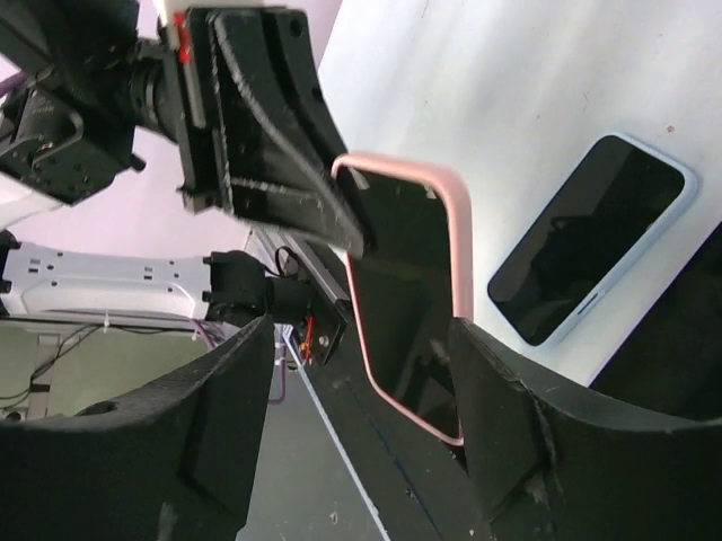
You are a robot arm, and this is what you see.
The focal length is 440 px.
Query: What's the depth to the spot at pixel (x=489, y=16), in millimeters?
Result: The camera is 416 mm from the spot at pixel (x=489, y=16).
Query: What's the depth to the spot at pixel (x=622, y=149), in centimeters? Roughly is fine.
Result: It's about 28 cm away.
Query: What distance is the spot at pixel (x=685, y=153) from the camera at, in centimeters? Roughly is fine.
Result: Approximately 26 cm.
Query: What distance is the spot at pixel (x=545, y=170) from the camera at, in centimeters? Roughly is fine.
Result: Roughly 34 cm from the viewpoint.
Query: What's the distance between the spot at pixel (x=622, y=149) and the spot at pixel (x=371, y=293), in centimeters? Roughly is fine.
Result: Roughly 20 cm in a straight line.
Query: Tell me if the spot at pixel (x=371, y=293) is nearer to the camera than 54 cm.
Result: Yes
